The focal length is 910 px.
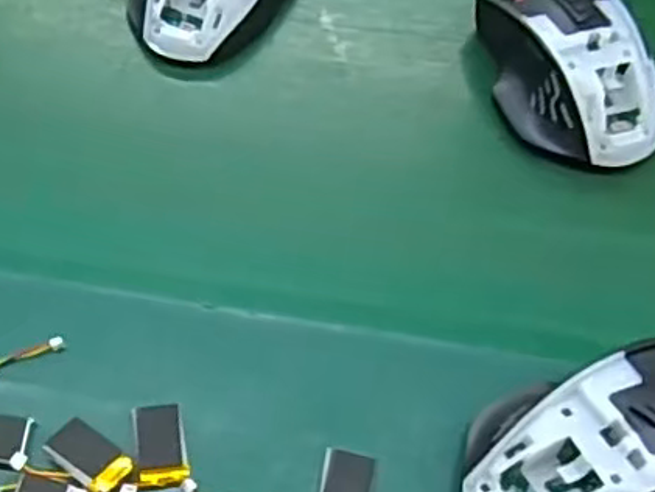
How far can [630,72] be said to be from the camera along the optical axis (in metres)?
0.46

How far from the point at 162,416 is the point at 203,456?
0.02 metres

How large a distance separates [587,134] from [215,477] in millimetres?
238

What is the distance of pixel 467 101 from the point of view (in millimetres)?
475

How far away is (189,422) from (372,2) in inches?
10.35

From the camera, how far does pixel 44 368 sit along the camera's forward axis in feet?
1.21

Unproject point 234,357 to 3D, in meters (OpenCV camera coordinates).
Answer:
(-0.041, 0.047, 0.380)

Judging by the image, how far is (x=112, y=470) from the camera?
34.0 cm

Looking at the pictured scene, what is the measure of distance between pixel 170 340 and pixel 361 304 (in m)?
0.09

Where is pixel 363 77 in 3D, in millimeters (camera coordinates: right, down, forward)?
(15, -86, 481)

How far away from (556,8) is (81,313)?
0.27m

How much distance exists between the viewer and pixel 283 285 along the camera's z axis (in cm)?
40.8

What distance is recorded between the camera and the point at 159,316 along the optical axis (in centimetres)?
38.8

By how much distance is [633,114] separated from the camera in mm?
462

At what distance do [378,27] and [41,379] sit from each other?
261 millimetres

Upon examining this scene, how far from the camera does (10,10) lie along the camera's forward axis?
48.5cm

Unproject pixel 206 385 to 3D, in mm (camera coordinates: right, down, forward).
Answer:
(-52, 59, 373)

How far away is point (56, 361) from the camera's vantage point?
1.220ft
